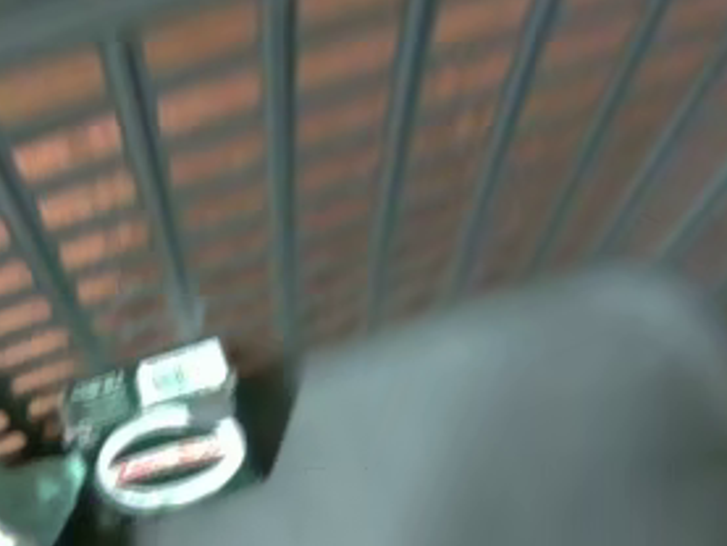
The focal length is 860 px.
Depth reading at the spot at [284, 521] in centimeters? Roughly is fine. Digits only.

34

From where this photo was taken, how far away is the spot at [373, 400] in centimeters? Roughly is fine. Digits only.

37

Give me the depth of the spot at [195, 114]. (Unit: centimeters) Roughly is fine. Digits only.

21

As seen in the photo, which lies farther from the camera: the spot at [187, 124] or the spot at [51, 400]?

spot at [51, 400]

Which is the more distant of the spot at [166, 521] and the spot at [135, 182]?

spot at [166, 521]

